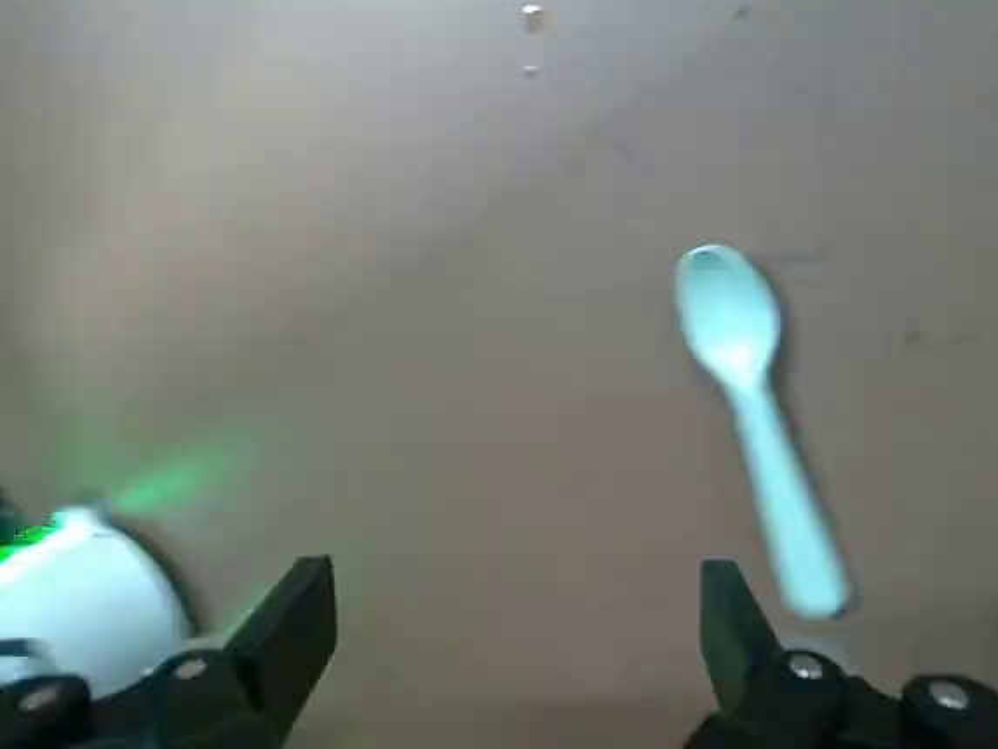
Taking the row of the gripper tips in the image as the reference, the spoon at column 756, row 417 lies above it.
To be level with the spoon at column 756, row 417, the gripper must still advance 11.0 centimeters.
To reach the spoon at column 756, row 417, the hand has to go right.
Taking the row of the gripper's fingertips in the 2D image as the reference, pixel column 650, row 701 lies below it.
